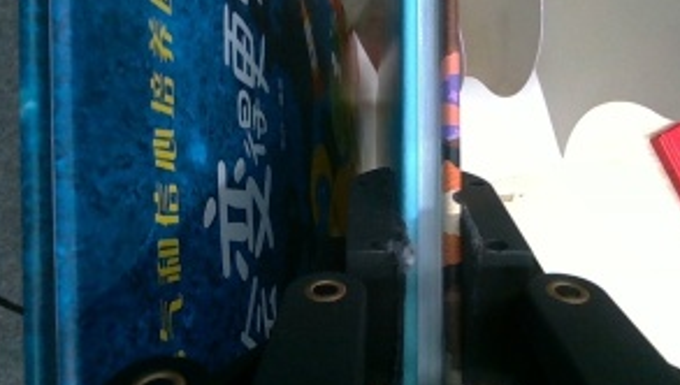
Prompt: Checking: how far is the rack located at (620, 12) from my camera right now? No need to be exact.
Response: 0.28 m

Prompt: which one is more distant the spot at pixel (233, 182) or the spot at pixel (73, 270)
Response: The spot at pixel (233, 182)

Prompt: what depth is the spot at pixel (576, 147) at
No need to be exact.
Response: 0.38 m

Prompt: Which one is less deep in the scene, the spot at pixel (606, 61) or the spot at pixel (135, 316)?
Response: The spot at pixel (135, 316)

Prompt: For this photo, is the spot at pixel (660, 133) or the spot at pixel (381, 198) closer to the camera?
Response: The spot at pixel (381, 198)

